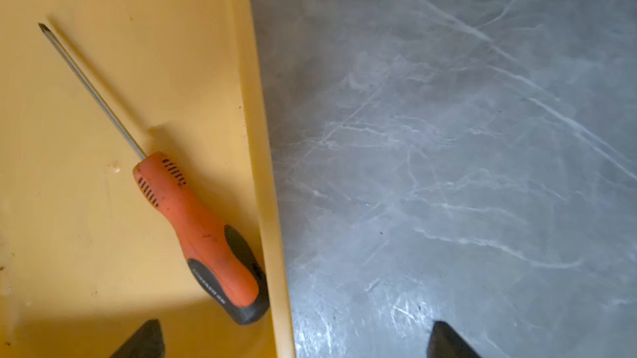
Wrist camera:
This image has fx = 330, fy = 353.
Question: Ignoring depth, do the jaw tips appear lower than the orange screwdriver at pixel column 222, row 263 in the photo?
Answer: yes

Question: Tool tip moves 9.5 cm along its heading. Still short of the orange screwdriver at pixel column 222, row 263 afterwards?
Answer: no

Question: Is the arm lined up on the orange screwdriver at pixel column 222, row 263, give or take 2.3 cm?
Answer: no

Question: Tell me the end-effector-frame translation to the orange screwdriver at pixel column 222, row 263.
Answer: left by 2.9 cm / down by 2.3 cm / forward by 5.0 cm

